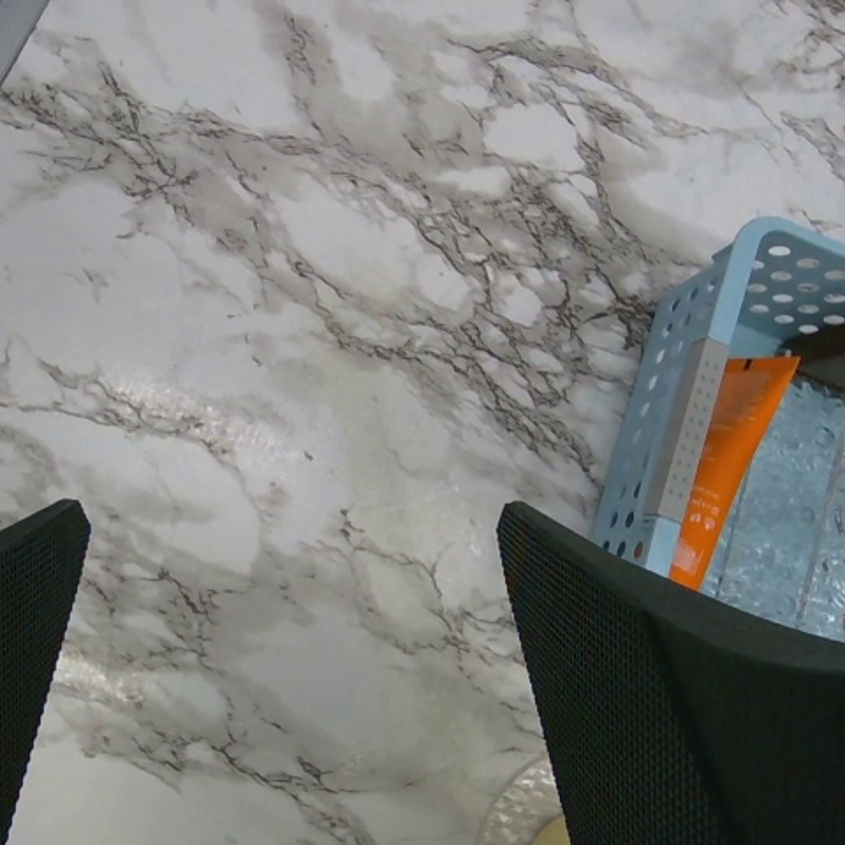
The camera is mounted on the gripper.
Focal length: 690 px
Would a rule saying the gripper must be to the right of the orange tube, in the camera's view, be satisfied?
no
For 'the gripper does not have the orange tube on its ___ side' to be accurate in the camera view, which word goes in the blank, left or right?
left
